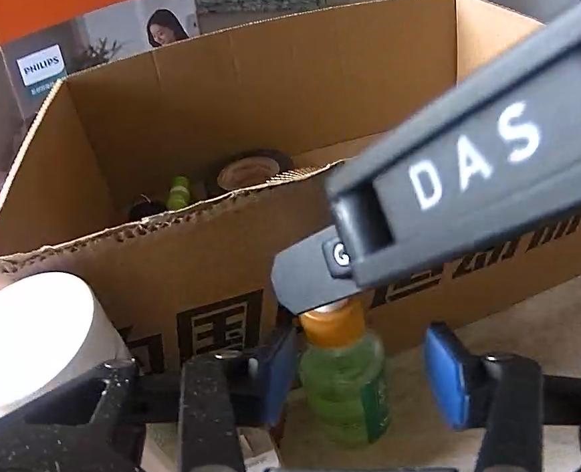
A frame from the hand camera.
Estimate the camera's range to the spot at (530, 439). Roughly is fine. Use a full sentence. From where the picture was taken, the spot at (530, 439) is about 7 cm away.
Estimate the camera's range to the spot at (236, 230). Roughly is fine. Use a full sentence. From where the picture was taken, the spot at (236, 230) is about 17 cm away.
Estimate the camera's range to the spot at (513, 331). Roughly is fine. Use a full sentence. From where the picture was taken, the spot at (513, 331) is about 24 cm away.
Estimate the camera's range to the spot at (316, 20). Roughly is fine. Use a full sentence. From where the picture was taken, the spot at (316, 20) is about 35 cm away.
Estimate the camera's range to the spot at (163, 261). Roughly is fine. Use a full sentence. From where the picture was taken, the spot at (163, 261) is about 16 cm away.
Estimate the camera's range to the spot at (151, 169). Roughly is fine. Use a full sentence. From where the picture was taken, the spot at (151, 169) is about 38 cm away.
